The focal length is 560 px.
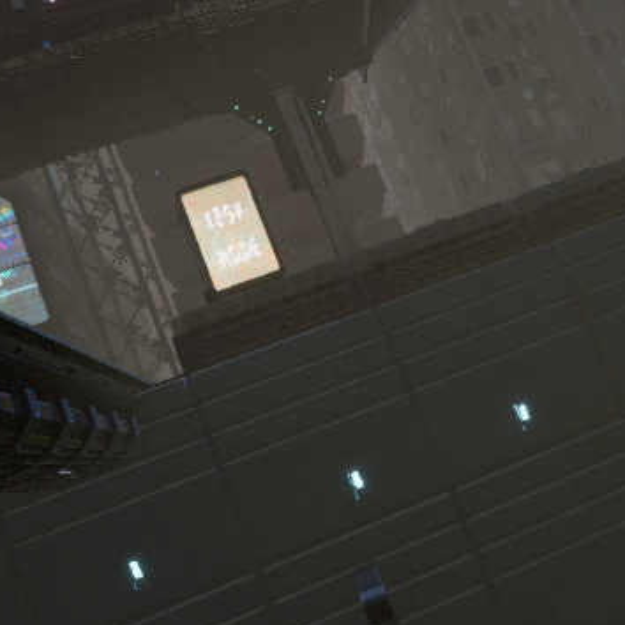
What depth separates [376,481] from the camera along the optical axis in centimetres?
1604

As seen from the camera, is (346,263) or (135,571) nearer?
(135,571)

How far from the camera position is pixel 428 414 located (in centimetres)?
1637

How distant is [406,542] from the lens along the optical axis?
15.5 m

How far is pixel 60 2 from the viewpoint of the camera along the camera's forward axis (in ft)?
69.6

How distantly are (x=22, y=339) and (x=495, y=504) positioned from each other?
41.6 ft

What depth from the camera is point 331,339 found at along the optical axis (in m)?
17.0

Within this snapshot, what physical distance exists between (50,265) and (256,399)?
780 inches

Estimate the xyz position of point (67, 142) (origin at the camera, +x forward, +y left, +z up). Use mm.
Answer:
(24190, 9131, 6227)

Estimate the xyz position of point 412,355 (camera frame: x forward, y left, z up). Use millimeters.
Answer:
(17024, -3109, -1400)

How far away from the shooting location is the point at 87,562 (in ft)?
51.8

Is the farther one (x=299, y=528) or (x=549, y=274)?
(x=549, y=274)

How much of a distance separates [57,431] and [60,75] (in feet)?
46.4

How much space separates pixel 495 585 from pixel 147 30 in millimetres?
20923

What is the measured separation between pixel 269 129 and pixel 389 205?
28153 millimetres

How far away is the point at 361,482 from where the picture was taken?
52.4 feet

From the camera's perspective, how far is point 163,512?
52.1ft

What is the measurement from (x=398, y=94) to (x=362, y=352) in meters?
26.8

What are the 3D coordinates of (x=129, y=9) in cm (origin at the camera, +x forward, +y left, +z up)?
(2075, 567, 949)

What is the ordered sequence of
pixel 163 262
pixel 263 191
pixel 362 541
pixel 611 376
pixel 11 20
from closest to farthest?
pixel 362 541 < pixel 611 376 < pixel 11 20 < pixel 163 262 < pixel 263 191

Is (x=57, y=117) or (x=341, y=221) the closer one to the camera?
(x=341, y=221)

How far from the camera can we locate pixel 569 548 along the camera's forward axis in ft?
49.4

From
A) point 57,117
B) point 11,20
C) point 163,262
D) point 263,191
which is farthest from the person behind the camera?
point 263,191
